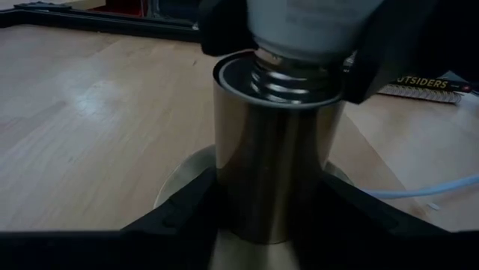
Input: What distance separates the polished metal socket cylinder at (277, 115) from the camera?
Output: The polished metal socket cylinder at (277, 115) sits about 2.4 in away.
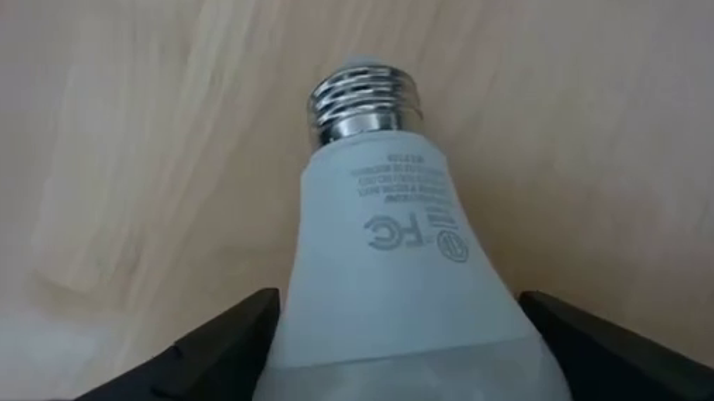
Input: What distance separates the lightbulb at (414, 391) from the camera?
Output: The lightbulb at (414, 391) sits about 2.5 in away.
